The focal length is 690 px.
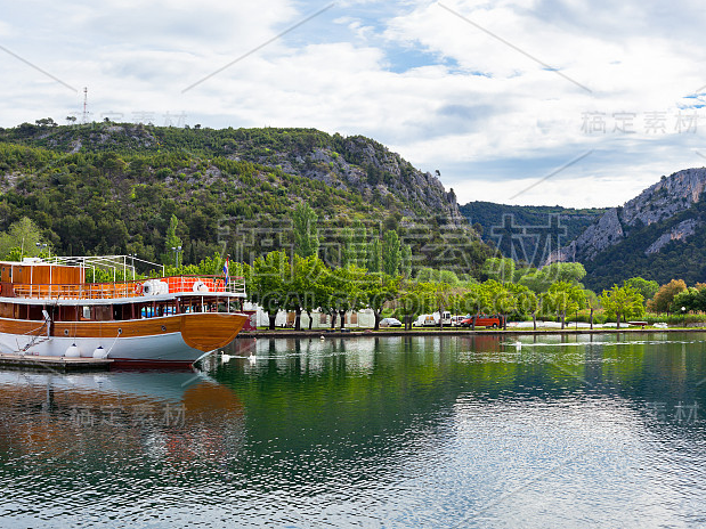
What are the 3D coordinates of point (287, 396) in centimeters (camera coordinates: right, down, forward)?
(-448, 915, 4785)

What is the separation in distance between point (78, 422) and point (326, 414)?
45.9ft

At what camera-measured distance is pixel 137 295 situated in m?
62.5

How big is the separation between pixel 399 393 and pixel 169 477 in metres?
22.7

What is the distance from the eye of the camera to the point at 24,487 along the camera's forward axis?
1090 inches

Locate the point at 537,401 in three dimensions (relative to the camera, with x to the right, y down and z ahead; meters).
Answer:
(12.49, 9.30, 45.79)

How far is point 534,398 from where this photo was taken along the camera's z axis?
47.1 meters

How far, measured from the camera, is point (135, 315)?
63.2 m

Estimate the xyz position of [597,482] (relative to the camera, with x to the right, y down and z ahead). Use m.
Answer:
(10.12, 9.06, 27.96)

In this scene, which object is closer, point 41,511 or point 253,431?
point 41,511

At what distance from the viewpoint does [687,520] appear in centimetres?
2346

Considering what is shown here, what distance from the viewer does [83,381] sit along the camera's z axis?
55246mm

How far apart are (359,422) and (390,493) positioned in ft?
40.9

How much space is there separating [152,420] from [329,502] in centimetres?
1797

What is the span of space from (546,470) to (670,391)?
83.2 ft

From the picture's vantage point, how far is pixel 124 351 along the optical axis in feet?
207

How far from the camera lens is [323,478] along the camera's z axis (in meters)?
28.3

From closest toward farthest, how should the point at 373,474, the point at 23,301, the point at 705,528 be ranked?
1. the point at 705,528
2. the point at 373,474
3. the point at 23,301

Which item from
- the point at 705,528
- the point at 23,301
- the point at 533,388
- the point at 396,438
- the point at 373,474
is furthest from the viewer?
the point at 23,301

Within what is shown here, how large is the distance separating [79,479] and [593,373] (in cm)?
4540

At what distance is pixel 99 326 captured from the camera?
63.6 metres

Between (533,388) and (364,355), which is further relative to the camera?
(364,355)
